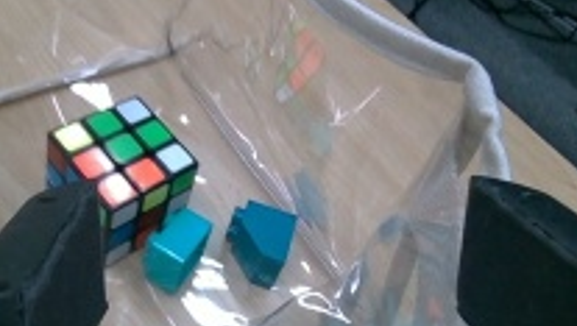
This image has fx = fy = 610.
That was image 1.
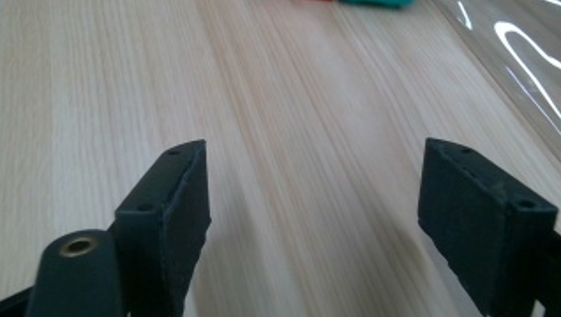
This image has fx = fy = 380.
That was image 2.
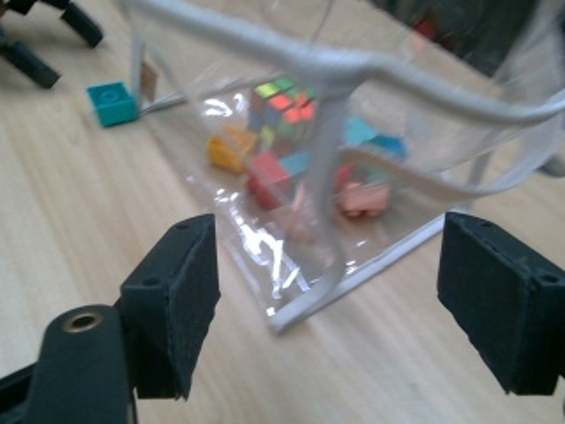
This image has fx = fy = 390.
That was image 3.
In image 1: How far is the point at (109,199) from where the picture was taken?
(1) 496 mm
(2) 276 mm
2
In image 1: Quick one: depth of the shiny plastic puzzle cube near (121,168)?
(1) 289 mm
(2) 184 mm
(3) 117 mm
1
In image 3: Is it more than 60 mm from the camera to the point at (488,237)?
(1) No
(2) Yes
2
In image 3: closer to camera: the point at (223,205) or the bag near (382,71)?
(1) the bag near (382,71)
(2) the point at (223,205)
1
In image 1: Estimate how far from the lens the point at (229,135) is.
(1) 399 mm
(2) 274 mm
1
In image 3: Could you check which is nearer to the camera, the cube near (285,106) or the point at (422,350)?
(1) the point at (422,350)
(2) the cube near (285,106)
1
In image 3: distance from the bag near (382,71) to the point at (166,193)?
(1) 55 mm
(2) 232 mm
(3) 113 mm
2
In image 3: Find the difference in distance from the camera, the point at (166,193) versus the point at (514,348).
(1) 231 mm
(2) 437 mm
1
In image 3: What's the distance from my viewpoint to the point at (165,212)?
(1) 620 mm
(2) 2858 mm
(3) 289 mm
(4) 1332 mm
3
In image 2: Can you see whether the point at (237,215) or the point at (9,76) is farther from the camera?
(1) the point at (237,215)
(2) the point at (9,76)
2
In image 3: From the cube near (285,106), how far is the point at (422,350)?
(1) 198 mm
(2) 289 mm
1
